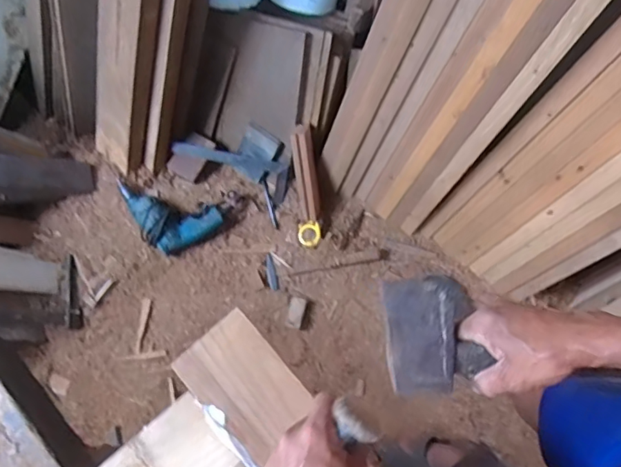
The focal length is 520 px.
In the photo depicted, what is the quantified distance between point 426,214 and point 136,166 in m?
0.711

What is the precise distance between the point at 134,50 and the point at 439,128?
61.8 cm

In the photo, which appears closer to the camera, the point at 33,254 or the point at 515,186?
the point at 515,186

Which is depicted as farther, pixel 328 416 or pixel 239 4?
pixel 239 4

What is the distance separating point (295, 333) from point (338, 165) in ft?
1.364

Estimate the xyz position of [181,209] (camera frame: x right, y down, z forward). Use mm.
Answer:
(-320, -59, 1290)

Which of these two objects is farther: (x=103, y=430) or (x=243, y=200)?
(x=243, y=200)

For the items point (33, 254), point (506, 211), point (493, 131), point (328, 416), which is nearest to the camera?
point (328, 416)

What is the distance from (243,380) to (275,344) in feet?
2.206

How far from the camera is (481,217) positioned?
1.135m

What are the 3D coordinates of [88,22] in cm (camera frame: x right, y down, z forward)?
(-45.6, -43.3, 106.7)

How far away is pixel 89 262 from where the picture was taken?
1229 mm

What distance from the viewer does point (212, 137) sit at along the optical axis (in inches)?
50.69

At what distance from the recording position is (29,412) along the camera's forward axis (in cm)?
66.6

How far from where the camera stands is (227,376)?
0.605m

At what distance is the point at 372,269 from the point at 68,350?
0.734 metres

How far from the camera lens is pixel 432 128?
1.008 m

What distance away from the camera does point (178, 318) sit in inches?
49.00

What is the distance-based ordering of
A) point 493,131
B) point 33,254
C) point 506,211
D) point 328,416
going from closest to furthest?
point 328,416, point 493,131, point 506,211, point 33,254

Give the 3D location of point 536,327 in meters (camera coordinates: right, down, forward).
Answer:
(0.205, 0.085, 0.471)

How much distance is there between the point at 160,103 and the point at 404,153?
21.20 inches

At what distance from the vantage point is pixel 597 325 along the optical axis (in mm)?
449

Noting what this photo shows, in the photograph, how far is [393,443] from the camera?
1.175m
